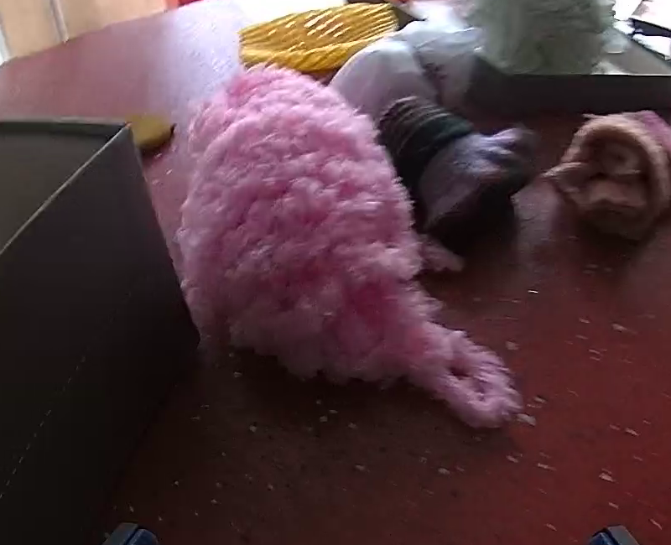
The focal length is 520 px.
### The surface at column 387, row 282 or the surface at column 406, row 147: which one is nearer the camera? Reply in plain English.
In this photo, of the surface at column 387, row 282 and the surface at column 406, row 147, the one closer to the camera is the surface at column 387, row 282.

### How far do you reckon the surface at column 438, row 128 is from the surface at column 484, row 360? Reply in plain English.
The actual distance between the surface at column 438, row 128 and the surface at column 484, row 360 is close to 11.0 centimeters.

### Quick one: depth of the surface at column 438, row 128? Reply in plain English.
Relative to the camera, the surface at column 438, row 128 sits at a depth of 23.0 centimeters.

### Is the surface at column 327, row 190 less than 8 centimeters away from where the picture was taken?
No

### Measure the surface at column 406, row 147 to the surface at column 327, row 190, straight line. Reply in plain English.
The surface at column 406, row 147 and the surface at column 327, row 190 sit about 7.8 centimeters from each other.

### Q: distance between the surface at column 555, row 375 and the surface at column 254, row 440? Reply in plain English.
From the surface at column 555, row 375 to the surface at column 254, row 440 it is 11.8 centimeters.

### From this vantage point, how far off is the surface at column 484, row 360? Reply in plain English.
The estimated depth of the surface at column 484, row 360 from the camera is 18.4 centimeters.

### In this picture, how far from the camera is the surface at column 555, row 375? Reply in plain English.
The distance from the camera to the surface at column 555, row 375 is 18.8 centimeters.

